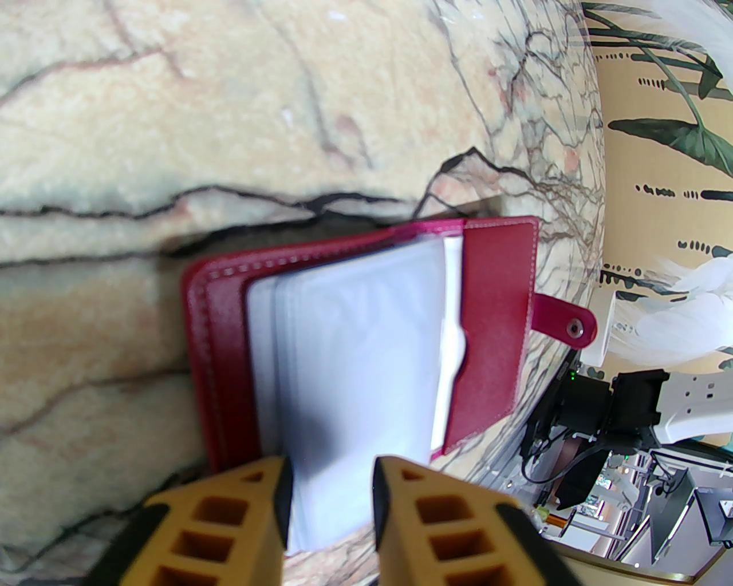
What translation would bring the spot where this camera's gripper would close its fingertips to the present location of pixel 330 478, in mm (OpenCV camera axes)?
(5, 10, 6)

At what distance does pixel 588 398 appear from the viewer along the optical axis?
312 millimetres

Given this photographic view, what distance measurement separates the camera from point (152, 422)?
0.231 ft

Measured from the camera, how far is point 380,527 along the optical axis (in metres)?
0.075

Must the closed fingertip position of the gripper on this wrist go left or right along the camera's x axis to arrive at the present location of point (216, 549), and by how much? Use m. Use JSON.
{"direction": "left", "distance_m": 0.017}

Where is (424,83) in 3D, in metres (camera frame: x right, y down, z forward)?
(0.030, -0.066, 0.112)

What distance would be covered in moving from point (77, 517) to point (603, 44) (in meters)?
0.779

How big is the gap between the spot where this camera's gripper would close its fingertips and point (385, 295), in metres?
0.046

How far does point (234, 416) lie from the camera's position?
3.06 inches

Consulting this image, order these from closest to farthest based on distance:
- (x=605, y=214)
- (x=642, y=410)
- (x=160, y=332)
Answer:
1. (x=160, y=332)
2. (x=642, y=410)
3. (x=605, y=214)

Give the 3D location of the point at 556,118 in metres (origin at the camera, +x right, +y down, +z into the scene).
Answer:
(0.166, -0.121, 0.225)

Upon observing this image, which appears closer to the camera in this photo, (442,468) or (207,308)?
(207,308)

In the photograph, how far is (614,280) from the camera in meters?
0.529

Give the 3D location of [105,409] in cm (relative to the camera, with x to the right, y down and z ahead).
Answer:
(-4.5, 2.5, 6.3)

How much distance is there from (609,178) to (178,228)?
66.7 centimetres

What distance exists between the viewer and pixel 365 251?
96 millimetres

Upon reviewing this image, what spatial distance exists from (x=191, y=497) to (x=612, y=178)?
686 mm

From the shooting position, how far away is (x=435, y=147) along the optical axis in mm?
121

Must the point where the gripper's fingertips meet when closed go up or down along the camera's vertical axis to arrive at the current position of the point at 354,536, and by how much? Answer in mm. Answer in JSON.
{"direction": "down", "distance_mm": 62}

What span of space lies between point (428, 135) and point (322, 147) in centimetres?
4.7

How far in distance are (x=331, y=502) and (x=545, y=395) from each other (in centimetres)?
30.3

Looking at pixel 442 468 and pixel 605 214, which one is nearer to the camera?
pixel 442 468

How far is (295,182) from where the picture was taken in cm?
8.6

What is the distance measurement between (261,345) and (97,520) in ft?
0.199

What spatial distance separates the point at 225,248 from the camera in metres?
0.077

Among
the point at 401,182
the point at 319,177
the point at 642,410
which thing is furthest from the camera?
the point at 642,410

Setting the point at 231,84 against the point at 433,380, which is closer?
the point at 231,84
